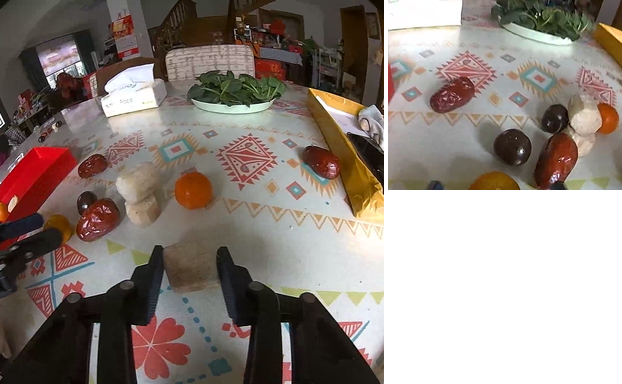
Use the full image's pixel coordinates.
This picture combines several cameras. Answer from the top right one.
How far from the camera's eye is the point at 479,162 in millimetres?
147

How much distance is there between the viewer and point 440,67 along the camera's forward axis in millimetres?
238

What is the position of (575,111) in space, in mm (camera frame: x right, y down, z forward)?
(57, 12, 156)

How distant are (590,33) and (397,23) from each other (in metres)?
0.461

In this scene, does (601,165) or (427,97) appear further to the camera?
(427,97)

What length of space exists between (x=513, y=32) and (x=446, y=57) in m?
0.152

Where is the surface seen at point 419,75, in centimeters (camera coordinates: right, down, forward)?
(-9.8, -2.5, 21.9)

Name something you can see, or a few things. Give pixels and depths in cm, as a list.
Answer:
- upright-angled jujube (556,161): 12.9 cm

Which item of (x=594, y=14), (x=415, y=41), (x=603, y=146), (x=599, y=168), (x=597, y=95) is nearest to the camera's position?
(x=599, y=168)

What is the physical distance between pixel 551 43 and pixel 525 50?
67 millimetres

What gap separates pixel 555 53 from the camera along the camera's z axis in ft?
1.097

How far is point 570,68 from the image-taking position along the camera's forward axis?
29.9 cm

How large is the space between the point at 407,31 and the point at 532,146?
0.287 metres

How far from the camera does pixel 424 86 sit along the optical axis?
0.672ft

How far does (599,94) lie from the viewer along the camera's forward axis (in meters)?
0.261

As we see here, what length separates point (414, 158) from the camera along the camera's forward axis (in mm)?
138

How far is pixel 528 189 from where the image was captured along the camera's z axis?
0.136m

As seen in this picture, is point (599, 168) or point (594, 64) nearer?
point (599, 168)
